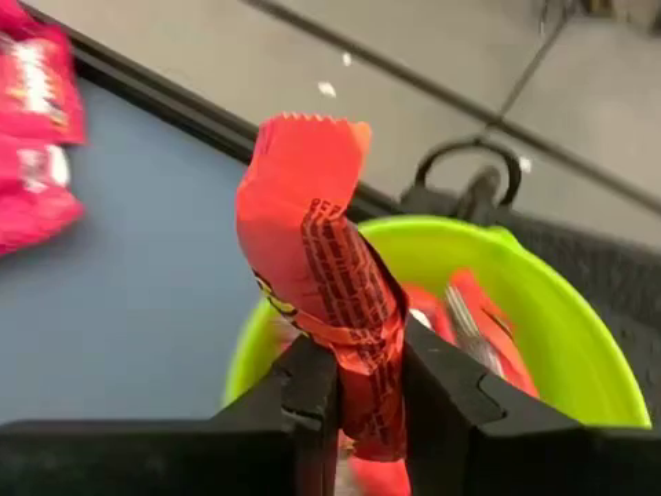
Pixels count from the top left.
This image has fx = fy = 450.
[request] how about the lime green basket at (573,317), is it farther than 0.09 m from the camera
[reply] Yes.
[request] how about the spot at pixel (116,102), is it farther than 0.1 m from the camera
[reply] Yes.
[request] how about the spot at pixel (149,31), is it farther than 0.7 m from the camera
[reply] Yes.
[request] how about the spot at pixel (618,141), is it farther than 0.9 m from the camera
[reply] Yes.
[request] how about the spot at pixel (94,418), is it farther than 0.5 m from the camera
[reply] No.
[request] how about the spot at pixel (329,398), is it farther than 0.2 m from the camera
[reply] No.
